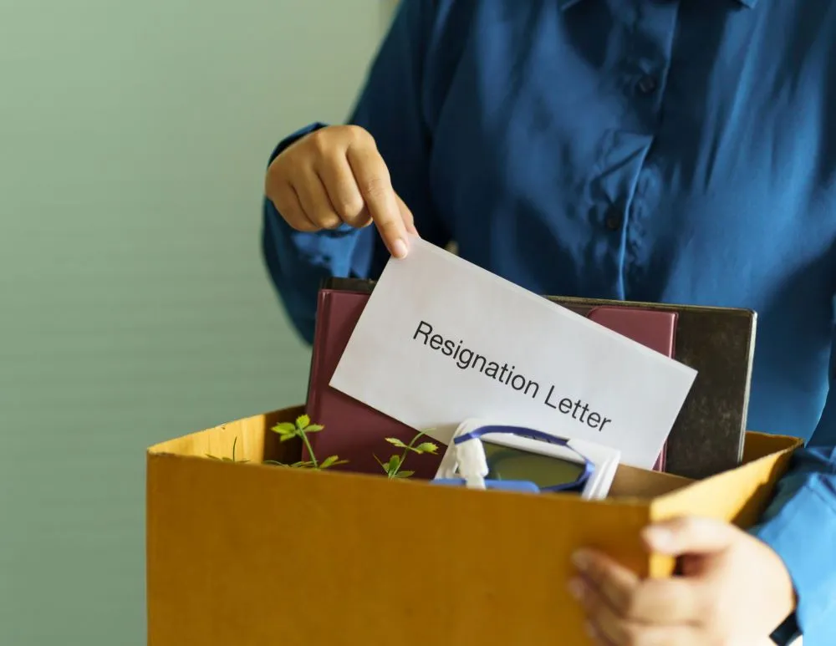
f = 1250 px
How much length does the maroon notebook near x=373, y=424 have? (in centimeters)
25.6 centimeters.
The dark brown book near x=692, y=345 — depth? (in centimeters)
80.8 centimeters.
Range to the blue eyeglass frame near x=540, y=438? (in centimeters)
80.6 centimeters.
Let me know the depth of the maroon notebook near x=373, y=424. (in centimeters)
85.8 centimeters.
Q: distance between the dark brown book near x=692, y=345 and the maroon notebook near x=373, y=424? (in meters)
0.220 meters.
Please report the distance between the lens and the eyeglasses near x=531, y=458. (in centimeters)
79.3 centimeters.
